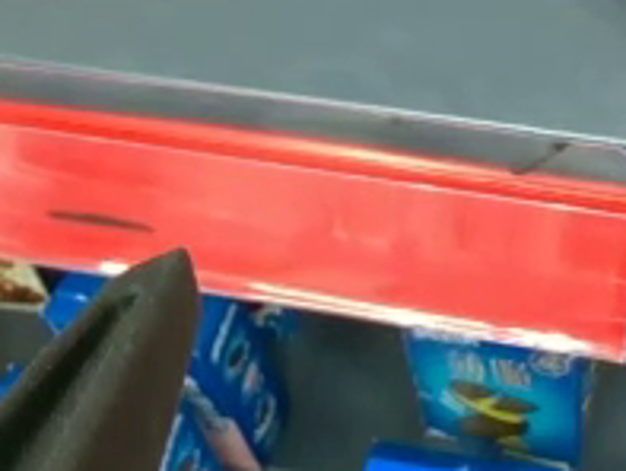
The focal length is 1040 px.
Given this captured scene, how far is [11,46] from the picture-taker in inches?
10.52

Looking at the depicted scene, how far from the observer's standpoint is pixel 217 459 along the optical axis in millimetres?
603

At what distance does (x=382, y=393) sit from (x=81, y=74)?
1.377 ft

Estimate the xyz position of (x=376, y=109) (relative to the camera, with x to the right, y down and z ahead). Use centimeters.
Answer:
(1.5, -2.7, 23.1)

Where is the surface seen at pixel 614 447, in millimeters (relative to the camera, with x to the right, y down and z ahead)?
(180, 127, 596)

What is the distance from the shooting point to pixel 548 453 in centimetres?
58.2

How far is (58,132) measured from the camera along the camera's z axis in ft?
0.832

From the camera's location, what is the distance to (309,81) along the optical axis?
24.0cm

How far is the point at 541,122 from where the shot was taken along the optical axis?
0.716ft

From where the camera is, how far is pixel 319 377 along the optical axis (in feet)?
2.172

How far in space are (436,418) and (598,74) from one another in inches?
15.60

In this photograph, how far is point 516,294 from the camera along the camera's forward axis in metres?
0.225

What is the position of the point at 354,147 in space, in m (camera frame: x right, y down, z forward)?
(0.010, -0.019, 0.228)

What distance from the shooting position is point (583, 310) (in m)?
0.220
